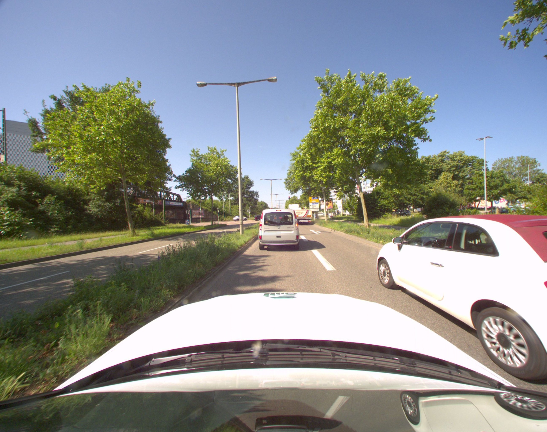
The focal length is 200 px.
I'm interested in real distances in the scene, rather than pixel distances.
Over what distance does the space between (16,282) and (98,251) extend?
5507mm

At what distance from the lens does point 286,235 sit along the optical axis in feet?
26.8

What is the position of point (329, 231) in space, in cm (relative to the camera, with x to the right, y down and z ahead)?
(469, 147, 1855)

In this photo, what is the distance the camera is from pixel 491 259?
217 cm

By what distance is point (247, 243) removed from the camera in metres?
10.0

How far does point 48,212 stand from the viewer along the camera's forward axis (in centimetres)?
2140

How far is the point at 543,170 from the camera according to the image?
68002 mm

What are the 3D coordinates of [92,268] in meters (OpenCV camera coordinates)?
(-6.01, 1.73, 6.64)

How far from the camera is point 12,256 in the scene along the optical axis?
787 cm

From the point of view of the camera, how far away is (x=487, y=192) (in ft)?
113

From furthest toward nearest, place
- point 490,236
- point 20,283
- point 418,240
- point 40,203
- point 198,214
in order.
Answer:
point 198,214 → point 40,203 → point 20,283 → point 418,240 → point 490,236

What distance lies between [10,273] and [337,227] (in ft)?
58.4

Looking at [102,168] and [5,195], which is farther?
[5,195]

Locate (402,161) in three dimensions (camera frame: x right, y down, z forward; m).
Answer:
(8.06, -3.37, 13.14)

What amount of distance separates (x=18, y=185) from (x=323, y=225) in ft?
106

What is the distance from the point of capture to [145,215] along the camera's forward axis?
3313 centimetres

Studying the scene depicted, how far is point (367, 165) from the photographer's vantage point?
541 inches

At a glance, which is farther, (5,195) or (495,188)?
(495,188)

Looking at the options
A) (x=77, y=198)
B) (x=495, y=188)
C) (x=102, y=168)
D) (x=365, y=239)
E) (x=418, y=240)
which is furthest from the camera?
(x=495, y=188)

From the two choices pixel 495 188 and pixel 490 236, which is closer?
pixel 490 236

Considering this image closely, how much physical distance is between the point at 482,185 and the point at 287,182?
3388 cm

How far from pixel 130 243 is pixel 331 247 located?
40.8ft

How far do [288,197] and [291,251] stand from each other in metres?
42.1
